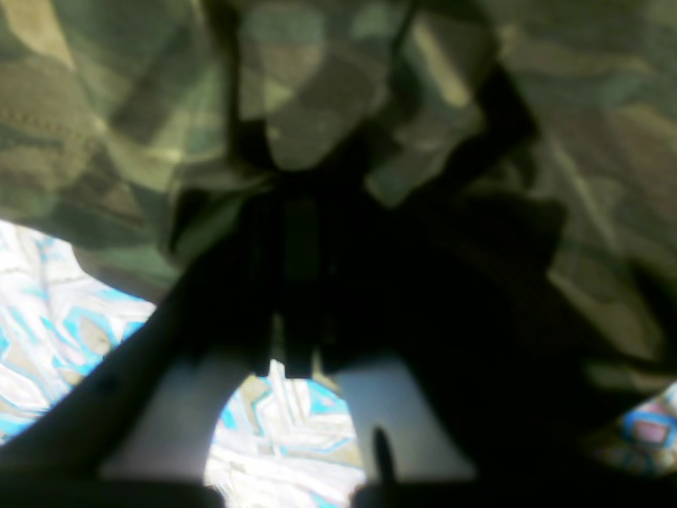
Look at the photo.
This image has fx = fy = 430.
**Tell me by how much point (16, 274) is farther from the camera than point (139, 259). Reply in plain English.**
The depth gap between point (139, 259) and the farther point (16, 274) is 2.5 cm.

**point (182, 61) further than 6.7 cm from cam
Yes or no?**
yes

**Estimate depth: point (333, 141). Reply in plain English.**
The range from the camera to point (333, 141) is 9.0 cm.

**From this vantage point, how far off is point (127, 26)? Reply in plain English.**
The range from the camera to point (127, 26) is 8.5 cm.

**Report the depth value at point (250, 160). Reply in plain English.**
From the viewpoint of this photo, point (250, 160) is 9.4 cm away.

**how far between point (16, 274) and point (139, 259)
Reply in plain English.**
Point (16, 274) and point (139, 259) are 6.3 cm apart.

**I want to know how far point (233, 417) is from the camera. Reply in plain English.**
Looking through the camera, point (233, 417) is about 16.2 cm away.

